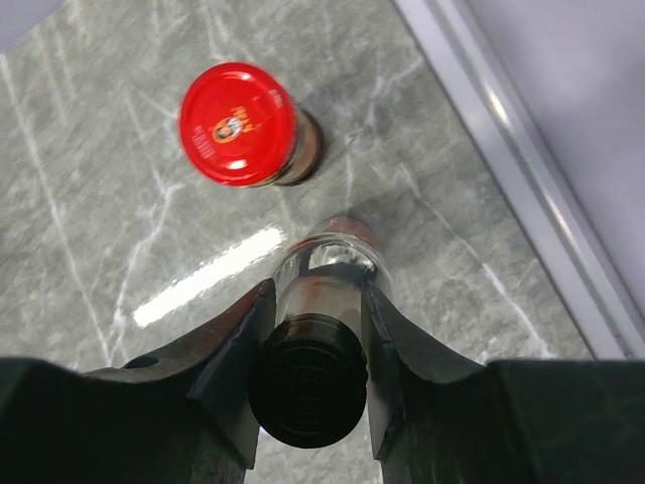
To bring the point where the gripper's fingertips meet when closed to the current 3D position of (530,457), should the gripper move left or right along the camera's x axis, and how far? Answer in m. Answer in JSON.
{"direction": "right", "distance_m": 0.021}

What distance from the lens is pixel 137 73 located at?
35.6cm

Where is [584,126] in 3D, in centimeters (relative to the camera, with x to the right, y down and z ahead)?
(20.1, -9.0, 31.0)

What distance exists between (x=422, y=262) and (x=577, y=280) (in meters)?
0.130

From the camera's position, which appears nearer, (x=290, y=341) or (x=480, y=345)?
(x=290, y=341)

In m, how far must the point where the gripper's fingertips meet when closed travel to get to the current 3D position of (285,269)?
0.032

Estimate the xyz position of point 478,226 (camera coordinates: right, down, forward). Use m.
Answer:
(0.125, -0.011, 0.332)

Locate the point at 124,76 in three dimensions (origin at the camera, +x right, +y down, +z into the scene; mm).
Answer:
(-187, -149, 358)

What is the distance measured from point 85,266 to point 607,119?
0.481 m

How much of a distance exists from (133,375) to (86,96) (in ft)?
1.289

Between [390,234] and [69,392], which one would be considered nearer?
[69,392]

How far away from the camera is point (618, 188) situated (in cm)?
31.2

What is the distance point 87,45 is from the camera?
1.176 ft

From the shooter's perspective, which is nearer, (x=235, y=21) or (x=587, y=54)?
(x=587, y=54)

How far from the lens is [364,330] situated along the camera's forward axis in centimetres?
12.5

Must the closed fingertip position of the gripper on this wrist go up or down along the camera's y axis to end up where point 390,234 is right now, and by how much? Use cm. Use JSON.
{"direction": "up", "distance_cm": 2.3}

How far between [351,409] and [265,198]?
0.888 ft

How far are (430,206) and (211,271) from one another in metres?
0.208

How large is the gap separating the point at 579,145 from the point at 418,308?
186 mm

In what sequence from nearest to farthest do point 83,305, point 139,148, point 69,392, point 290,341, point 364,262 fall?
point 69,392 < point 290,341 < point 364,262 < point 139,148 < point 83,305

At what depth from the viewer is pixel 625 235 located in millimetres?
321

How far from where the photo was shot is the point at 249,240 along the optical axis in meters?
0.362

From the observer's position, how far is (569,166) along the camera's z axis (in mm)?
326

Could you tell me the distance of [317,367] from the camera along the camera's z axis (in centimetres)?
10.3

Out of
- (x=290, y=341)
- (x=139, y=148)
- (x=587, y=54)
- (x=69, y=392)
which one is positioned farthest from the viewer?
(x=139, y=148)

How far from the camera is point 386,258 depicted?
34.7 cm

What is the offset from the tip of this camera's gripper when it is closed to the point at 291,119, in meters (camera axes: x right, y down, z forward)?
(-0.015, -0.082, 0.061)
